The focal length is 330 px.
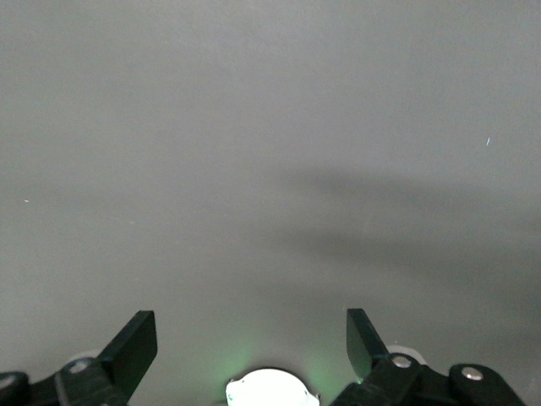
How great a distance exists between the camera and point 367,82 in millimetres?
431

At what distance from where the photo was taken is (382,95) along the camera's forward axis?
43.5cm

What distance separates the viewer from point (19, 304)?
639 millimetres

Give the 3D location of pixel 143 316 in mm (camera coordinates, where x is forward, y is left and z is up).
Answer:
(143, 57, -48)

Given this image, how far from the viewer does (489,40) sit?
399mm

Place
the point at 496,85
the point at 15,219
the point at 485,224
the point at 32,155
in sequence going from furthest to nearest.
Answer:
the point at 15,219
the point at 32,155
the point at 485,224
the point at 496,85

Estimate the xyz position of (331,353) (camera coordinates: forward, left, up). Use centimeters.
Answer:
(60.2, -10.8, -27.2)

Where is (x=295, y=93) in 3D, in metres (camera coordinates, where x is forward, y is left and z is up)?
(0.445, -0.030, 0.154)

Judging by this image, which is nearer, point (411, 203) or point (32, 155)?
point (411, 203)

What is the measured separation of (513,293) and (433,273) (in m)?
0.132

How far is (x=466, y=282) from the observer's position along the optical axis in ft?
1.710

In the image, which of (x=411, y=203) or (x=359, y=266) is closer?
(x=411, y=203)

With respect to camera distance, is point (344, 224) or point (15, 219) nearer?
point (344, 224)

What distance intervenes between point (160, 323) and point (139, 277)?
0.339 ft

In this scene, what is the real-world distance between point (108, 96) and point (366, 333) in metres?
0.491

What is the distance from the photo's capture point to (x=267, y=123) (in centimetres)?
46.4

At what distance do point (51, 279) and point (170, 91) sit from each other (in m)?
0.428

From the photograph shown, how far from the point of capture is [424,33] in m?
0.404

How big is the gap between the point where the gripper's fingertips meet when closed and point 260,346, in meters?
0.492

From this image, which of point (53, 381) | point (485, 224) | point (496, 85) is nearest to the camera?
point (53, 381)

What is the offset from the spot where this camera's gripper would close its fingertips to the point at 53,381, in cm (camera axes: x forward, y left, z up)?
(-5.8, 6.1, 0.5)

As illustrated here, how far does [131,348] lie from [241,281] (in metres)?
0.445

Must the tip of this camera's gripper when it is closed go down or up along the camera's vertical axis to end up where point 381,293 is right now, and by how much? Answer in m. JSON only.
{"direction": "down", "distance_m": 0.083}

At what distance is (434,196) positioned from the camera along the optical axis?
0.476 metres

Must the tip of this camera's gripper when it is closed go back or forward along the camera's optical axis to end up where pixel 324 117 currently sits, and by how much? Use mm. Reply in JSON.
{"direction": "forward", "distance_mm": 289}

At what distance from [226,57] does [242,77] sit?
0.107 feet

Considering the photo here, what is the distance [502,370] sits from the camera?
22.62 inches
